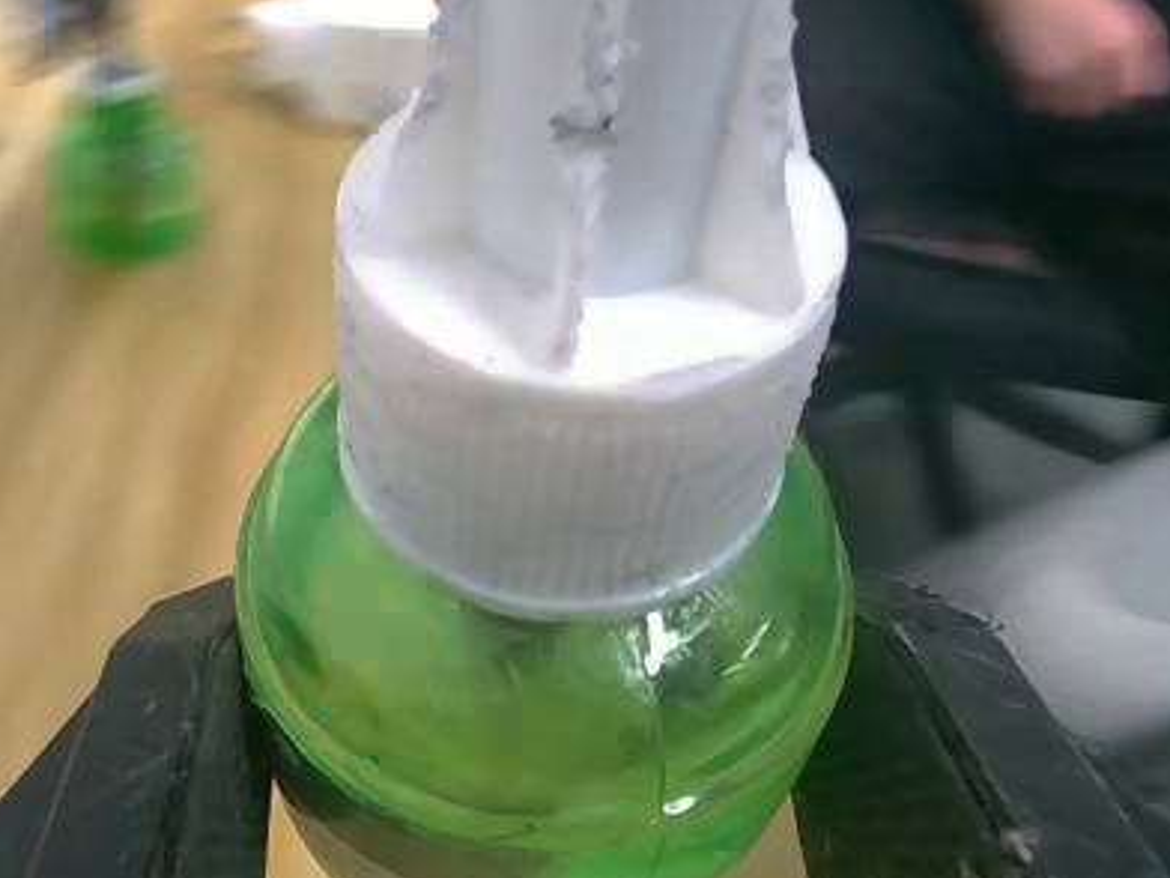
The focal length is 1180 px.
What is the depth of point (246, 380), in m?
0.311
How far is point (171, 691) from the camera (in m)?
0.072
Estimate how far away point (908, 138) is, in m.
0.867
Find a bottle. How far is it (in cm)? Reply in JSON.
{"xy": [541, 583], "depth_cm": 6.2}
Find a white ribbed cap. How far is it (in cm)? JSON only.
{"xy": [589, 264], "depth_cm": 5.5}
